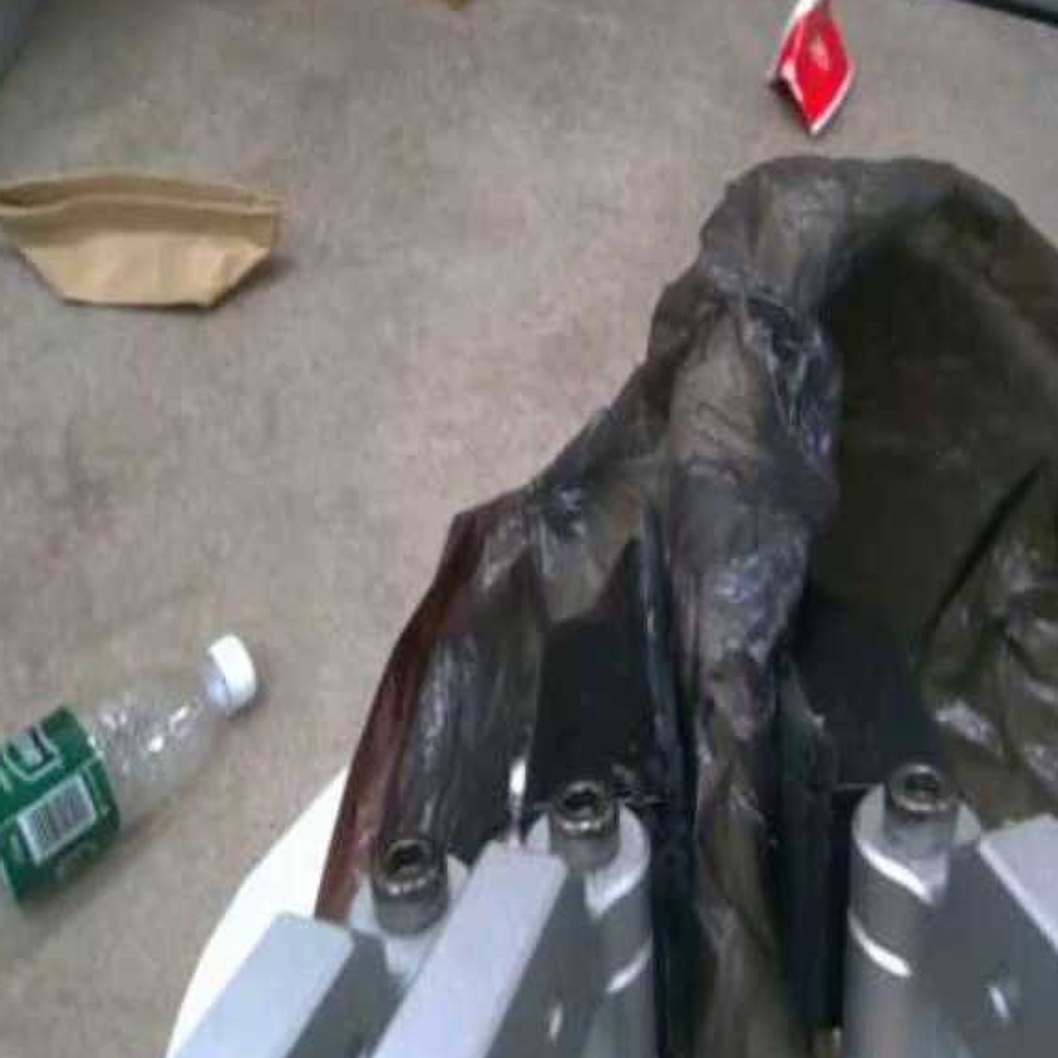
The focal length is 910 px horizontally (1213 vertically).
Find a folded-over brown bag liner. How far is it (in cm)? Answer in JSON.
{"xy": [117, 237], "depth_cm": 71.8}
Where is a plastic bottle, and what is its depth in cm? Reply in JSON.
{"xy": [86, 774], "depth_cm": 47.1}
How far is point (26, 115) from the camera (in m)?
0.804
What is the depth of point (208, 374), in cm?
69.5
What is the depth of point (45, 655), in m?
0.559
